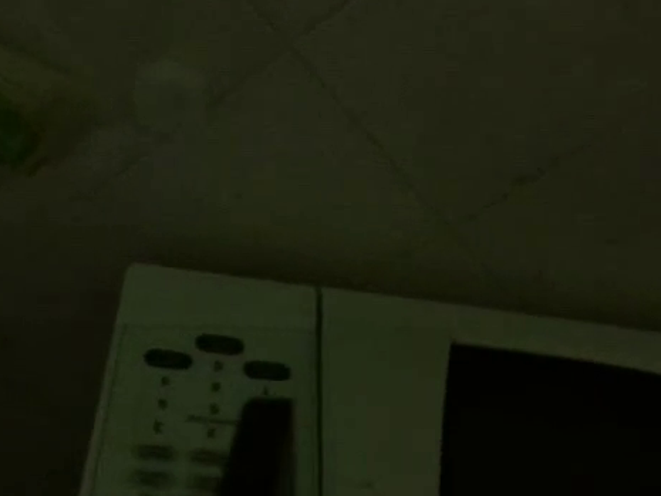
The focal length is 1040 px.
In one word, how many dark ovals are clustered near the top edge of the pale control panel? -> Three
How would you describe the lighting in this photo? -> Very dim, with a greenish tint
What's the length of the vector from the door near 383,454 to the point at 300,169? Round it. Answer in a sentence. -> The segment joining the door near 383,454 and the point at 300,169 has a length of 13 cm.
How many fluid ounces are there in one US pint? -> 16 fluid ounces
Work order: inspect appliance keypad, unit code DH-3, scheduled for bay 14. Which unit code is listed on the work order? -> The unit code is DH-3.
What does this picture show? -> A pale appliance that looks like a microwave, with a control panel and a dark window, sits in front of a tiled surface in a dark scene.
